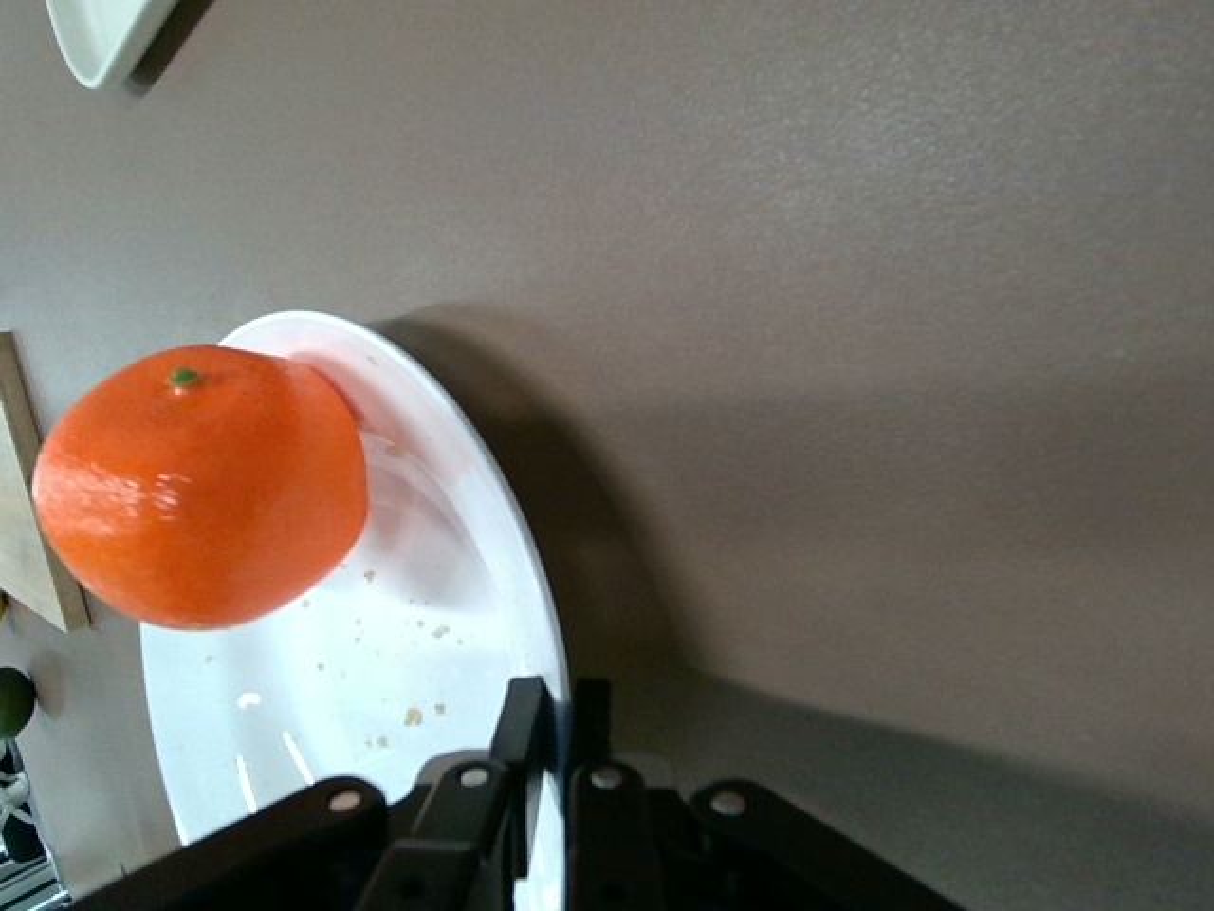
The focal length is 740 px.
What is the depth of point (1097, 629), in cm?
11.3
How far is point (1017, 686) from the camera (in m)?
0.123
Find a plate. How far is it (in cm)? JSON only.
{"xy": [342, 729], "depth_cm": 24.1}
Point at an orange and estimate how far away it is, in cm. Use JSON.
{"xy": [200, 486], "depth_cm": 15.2}
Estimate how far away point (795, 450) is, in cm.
14.1
